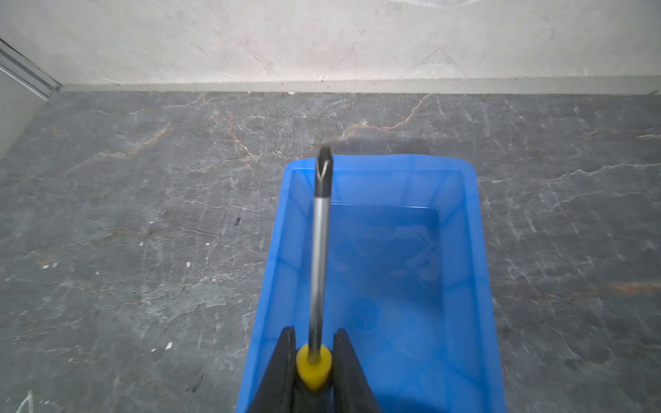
If you stretched a string from the surface at (x=422, y=73) straight to the surface at (x=184, y=33), how long would it be in cm? Leave out the unit.

31.0

Distance of the surface at (x=593, y=130) from the lens in cm? Leave out the unit.

20.5

checking depth order, the surface at (x=416, y=150) or the surface at (x=300, y=201) nearer the camera?

surface at (x=300, y=201)

Is the surface at (x=224, y=93) or the surface at (x=356, y=196) the nearer one?

surface at (x=356, y=196)

Tell me how far into the scene the surface at (x=184, y=33) sits, measured from the camera. Measure in cm. Leave out the unit.

30.6

Give the depth of the surface at (x=422, y=73) relative to the camera. Measure in cm. Leave out the unit.

27.1

